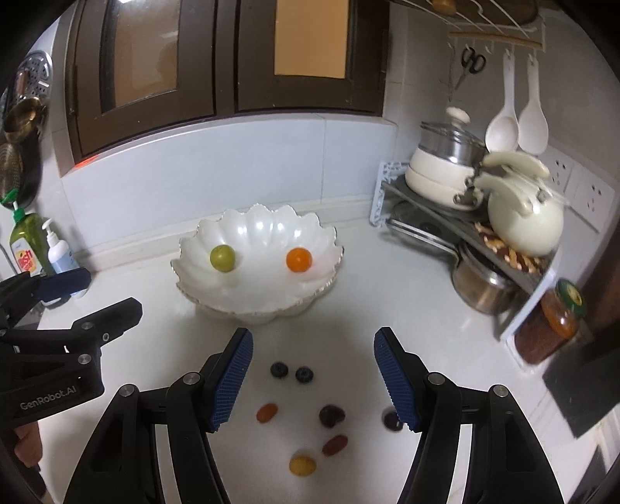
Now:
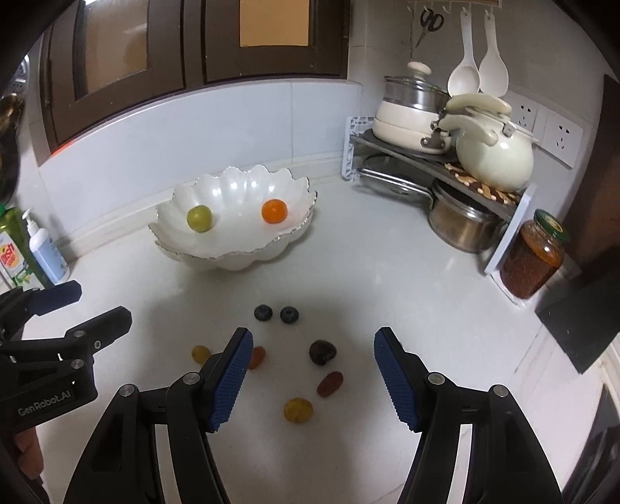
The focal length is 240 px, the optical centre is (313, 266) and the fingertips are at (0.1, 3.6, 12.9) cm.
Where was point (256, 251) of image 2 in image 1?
[278, 311]
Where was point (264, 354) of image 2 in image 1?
[276, 410]
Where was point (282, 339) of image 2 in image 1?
[295, 397]
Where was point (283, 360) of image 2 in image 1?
[294, 418]
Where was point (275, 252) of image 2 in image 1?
[297, 310]
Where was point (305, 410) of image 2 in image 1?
[308, 466]
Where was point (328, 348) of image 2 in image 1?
[337, 413]
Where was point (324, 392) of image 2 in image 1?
[328, 452]
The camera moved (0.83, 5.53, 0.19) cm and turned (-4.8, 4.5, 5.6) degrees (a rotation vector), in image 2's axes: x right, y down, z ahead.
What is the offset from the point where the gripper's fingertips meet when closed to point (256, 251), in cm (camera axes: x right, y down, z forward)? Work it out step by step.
Match in image 1: (278, 311)
Lens distortion: small
Corrected for the turn = (278, 311) rotated by (4.8, -4.5, -5.6) degrees = (263, 295)
Shift in y = 295 − 251 = 44 px
Pixels from centre = 295 − 266 = 29 px
Depth = (focal length × move down − pixels from centre × move ahead) ÷ shift = (240 × 5.53 − 29 × 0.19) ÷ 44 = (1327.2 − 5.51) ÷ 44 = 1321.69 ÷ 44 = 30.0 cm
Right of the camera = (x − centre x) × depth ÷ focal length = (256 − 313) × 30.0 ÷ 240 = -7.1 cm
Down from the camera = (y − centre y) × depth ÷ focal length = (251 − 266) × 30.0 ÷ 240 = -1.9 cm
Offset = (right, down, depth) − fingertips = (-7.1, -1.9, 30.0) − (0.1, 3.6, 12.9) = (-7.2, -5.5, 17.1) cm
Between the fingers? no
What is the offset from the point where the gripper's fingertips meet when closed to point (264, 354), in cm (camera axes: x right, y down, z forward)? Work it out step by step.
Match in image 1: (276, 410)
Lens distortion: too large to triangulate
Estimated depth ≈ 24.8 cm
Right of the camera ≈ -5.4 cm
Down from the camera ≈ 9.7 cm
Offset = (right, down, depth) − fingertips = (-5.4, 9.7, 24.8) − (0.1, 3.6, 12.9) = (-5.5, 6.1, 11.9) cm
Between the fingers? no
